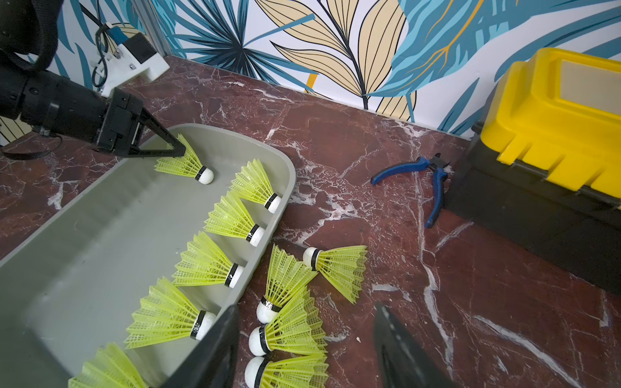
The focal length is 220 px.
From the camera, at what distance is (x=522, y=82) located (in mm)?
250

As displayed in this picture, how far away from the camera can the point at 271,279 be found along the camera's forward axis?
25.5cm

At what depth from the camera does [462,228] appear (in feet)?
1.088

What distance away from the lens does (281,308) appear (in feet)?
0.831

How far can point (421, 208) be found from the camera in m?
0.351

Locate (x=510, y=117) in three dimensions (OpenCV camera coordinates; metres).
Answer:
(0.215, -0.072, 0.227)

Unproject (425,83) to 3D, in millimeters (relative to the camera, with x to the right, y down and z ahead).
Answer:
(248, -206, 447)

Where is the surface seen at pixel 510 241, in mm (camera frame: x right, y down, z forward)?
(300, 69, 318)

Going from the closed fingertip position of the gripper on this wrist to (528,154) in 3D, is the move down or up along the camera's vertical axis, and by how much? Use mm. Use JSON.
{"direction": "up", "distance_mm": 85}

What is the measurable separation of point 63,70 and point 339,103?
0.677 meters

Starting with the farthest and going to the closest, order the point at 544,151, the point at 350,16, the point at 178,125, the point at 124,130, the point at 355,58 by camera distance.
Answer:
1. the point at 355,58
2. the point at 350,16
3. the point at 178,125
4. the point at 124,130
5. the point at 544,151

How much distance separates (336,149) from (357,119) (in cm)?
10.5

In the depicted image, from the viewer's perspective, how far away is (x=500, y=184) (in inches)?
10.43

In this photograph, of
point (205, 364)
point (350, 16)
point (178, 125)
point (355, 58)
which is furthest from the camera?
point (355, 58)

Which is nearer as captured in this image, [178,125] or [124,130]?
[124,130]

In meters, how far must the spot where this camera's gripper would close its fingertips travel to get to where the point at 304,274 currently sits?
0.159

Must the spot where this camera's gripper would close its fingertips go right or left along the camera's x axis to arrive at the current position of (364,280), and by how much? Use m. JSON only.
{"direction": "right", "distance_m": 0.079}

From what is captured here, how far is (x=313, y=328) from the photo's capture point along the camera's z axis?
0.841 feet

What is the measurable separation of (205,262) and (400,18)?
0.493 m

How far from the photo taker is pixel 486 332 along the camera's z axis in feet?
0.837

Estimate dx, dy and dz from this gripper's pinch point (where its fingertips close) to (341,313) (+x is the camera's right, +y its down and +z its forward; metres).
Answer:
(0.044, 0.089, 0.171)

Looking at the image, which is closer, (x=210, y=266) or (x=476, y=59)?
(x=210, y=266)

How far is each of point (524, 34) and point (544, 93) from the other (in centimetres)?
22.3

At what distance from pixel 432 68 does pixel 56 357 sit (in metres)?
0.682

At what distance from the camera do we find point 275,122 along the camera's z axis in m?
0.479

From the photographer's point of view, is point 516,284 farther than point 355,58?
No

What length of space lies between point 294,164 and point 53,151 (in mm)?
480
